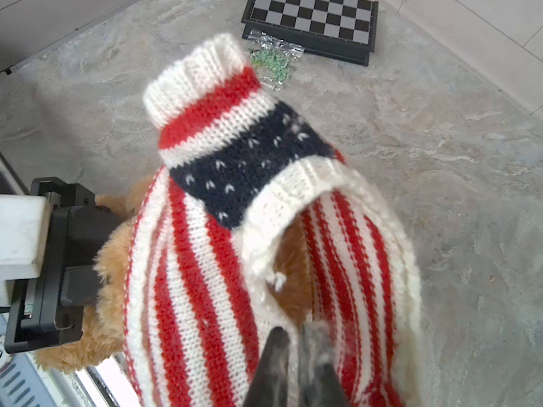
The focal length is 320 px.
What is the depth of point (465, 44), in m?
0.638
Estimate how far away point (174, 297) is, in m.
0.122
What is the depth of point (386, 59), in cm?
62.2
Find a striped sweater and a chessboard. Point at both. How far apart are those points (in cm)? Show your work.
Striped sweater: at (249, 173), depth ≈ 10.8 cm
Chessboard: at (315, 18), depth ≈ 59.7 cm
Offset in the image plane ≈ 26.5 cm
Depth offset = 59.7 − 10.8 = 48.9 cm
Distance = √(offset in the image plane² + depth offset²) = √(26.5² + 48.9²) = 55.6 cm
